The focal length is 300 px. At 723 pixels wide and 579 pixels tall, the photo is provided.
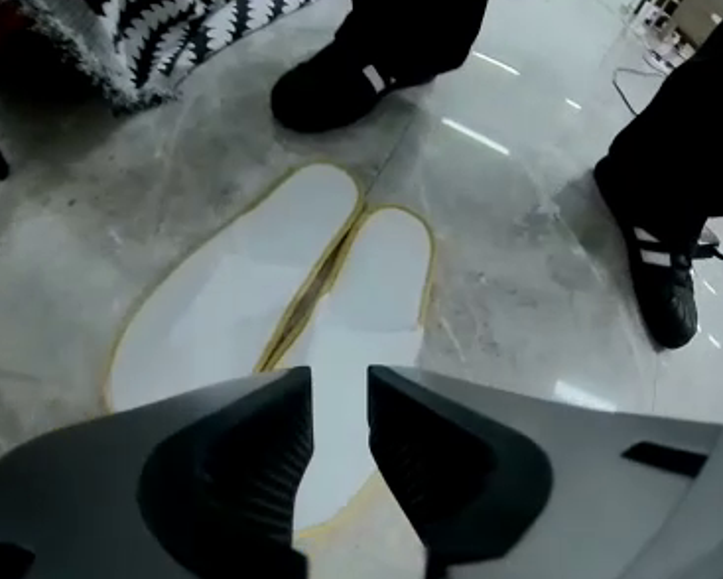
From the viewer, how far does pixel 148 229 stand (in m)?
0.23

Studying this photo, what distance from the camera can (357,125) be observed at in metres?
0.31

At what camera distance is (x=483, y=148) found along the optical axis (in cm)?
33.8

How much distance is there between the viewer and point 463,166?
0.32 meters

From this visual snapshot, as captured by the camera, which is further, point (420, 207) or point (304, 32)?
point (304, 32)

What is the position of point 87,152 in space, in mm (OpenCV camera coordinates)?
(-314, -140, 236)

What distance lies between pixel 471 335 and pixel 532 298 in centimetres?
8.4

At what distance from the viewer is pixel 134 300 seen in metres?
0.21

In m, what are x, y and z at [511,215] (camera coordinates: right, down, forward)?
(0.170, -0.078, 0.310)

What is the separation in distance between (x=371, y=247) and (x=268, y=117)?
0.20 meters

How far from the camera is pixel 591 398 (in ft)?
0.86

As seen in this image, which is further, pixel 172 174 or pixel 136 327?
pixel 172 174

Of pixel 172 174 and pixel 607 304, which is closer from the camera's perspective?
pixel 172 174

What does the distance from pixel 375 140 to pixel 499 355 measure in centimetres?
25.8

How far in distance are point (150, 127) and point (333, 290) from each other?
0.939 feet

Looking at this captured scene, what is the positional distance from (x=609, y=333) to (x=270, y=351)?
34.9 cm

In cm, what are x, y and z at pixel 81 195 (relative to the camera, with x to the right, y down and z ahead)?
(-29.0, -8.2, 22.4)

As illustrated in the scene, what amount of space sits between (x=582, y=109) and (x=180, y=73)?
0.70 meters

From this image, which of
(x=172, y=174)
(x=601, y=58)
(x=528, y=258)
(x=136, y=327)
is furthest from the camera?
(x=601, y=58)

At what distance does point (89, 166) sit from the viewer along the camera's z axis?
0.23 m

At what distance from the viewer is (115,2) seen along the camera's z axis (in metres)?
0.15

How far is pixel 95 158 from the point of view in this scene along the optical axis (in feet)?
0.78

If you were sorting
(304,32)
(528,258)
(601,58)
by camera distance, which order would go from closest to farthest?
1. (528,258)
2. (304,32)
3. (601,58)
